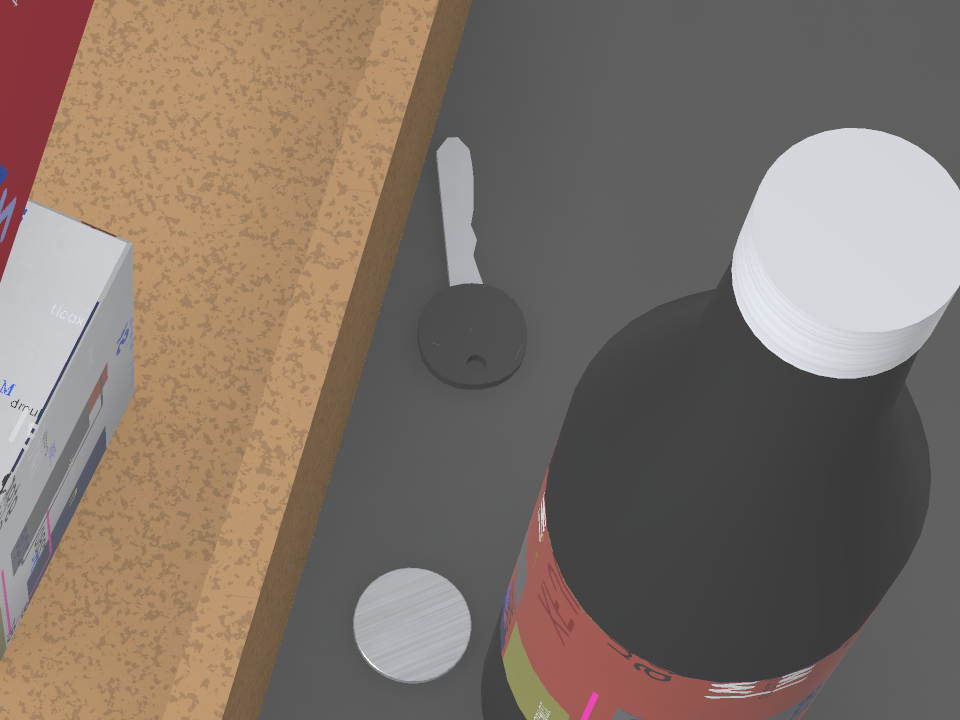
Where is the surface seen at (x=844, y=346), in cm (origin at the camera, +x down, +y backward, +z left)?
(-0.2, -44.5, -4.9)

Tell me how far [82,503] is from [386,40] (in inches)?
5.36

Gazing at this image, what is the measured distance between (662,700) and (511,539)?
11.7 centimetres

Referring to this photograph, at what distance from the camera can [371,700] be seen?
2.147 ft

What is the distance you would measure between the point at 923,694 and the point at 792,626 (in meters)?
0.154

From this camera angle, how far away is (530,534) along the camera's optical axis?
57.2cm

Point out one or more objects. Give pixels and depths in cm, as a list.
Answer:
- bottle [741,460]: 49.0 cm

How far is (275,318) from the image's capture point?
0.679m

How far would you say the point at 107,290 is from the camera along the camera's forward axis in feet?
1.953

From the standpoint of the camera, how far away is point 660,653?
53.6cm

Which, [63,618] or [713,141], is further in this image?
[713,141]

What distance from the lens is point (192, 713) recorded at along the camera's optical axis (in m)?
0.527

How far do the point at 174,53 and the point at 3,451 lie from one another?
0.144 metres

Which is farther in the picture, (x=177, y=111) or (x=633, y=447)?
(x=177, y=111)

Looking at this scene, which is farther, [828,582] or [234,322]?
[234,322]

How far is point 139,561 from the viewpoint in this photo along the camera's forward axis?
2.157 feet

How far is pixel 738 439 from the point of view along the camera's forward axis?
0.485 meters

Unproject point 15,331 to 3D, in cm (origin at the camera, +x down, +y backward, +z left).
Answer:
(-0.5, -59.0, 8.3)
